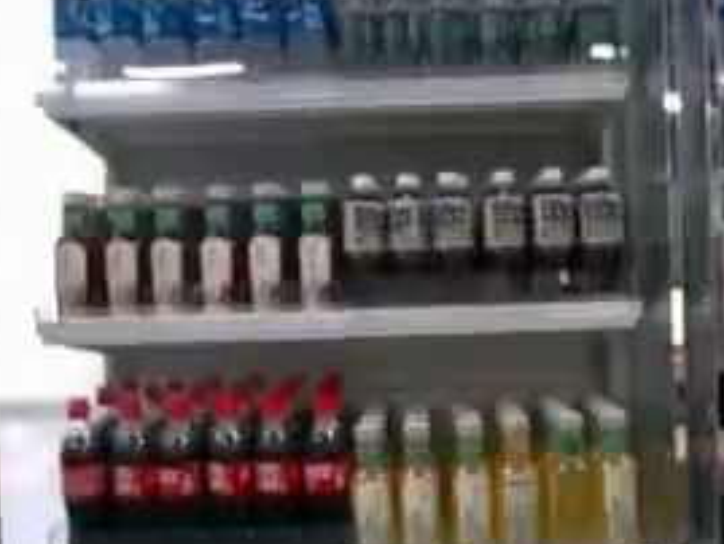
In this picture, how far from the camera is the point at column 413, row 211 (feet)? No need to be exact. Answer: 4 feet or so.
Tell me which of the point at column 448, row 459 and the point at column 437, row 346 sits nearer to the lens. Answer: The point at column 448, row 459 is closer.
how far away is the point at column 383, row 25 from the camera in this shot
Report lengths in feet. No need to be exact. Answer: It's 5 feet away.
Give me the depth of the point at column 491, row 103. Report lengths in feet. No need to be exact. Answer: 4 feet.
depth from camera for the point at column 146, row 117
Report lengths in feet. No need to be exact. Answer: Maybe 5 feet.
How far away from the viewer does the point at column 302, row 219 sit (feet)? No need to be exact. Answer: About 4 feet.
